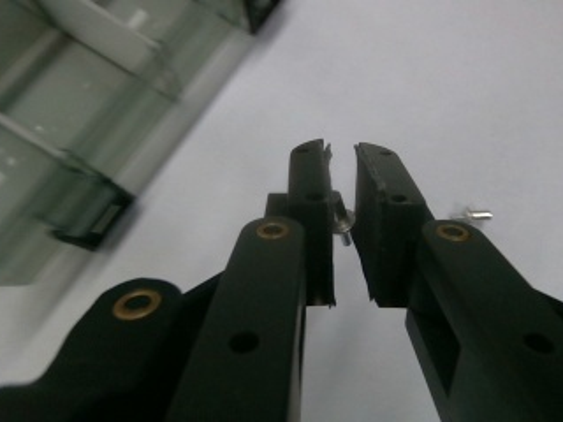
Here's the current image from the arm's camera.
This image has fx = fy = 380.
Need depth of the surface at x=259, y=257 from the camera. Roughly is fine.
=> About 0.07 m
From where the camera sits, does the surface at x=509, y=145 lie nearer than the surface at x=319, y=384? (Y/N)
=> N
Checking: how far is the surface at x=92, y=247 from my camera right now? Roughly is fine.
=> About 0.15 m
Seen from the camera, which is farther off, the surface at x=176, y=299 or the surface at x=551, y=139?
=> The surface at x=551, y=139
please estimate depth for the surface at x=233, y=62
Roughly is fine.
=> About 0.18 m
